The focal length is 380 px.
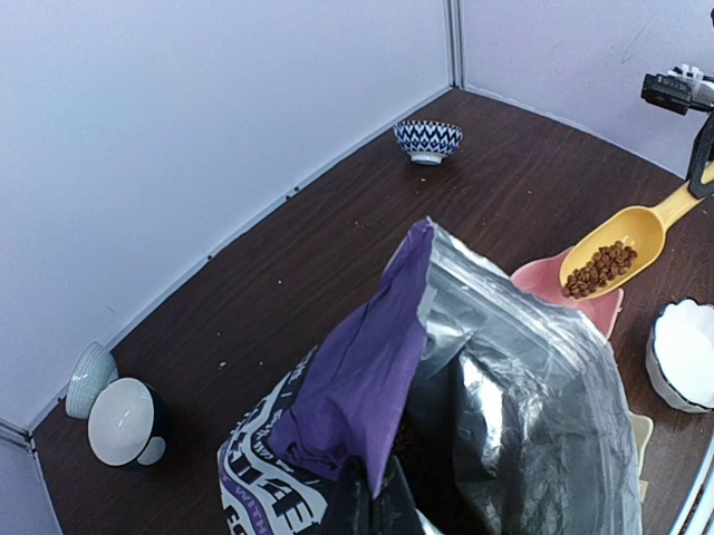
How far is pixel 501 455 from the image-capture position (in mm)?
165

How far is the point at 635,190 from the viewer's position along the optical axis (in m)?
0.508

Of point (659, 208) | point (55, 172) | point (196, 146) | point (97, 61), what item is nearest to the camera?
point (659, 208)

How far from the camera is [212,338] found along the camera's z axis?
47.4cm

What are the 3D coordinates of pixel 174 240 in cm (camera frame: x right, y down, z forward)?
(-30.0, -6.2, 53.4)

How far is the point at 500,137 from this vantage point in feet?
2.097

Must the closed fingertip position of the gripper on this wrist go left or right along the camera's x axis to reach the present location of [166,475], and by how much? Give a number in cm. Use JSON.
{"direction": "left", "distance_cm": 24.0}

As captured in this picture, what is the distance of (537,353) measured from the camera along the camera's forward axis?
16.3cm

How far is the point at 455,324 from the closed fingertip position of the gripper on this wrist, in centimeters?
9.9

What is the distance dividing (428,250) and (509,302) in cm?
4.8

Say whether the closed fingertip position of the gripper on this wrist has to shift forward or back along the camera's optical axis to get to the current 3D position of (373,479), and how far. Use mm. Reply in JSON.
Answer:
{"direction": "back", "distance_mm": 19}

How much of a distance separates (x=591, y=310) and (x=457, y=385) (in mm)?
274

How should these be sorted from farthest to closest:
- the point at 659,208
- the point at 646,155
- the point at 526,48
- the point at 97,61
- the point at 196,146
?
the point at 526,48, the point at 646,155, the point at 196,146, the point at 97,61, the point at 659,208

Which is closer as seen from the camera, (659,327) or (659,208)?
(659,208)

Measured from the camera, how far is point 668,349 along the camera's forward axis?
335mm

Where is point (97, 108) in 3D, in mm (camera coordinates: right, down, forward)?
(-338, -215, 355)

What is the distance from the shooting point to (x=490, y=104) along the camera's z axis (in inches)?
28.49

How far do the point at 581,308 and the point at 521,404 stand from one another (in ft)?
0.858

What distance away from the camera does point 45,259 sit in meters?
0.385

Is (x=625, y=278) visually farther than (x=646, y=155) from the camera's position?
No

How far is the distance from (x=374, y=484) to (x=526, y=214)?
0.516 meters

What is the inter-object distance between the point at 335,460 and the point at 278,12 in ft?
1.931

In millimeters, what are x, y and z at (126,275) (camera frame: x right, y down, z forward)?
(-369, -6, 497)

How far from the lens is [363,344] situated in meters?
0.123

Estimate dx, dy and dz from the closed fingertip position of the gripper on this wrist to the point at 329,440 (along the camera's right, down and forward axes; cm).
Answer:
(-1.2, -0.6, 1.0)

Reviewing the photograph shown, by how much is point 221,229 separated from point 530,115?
2.096 feet

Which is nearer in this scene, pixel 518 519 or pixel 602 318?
pixel 518 519
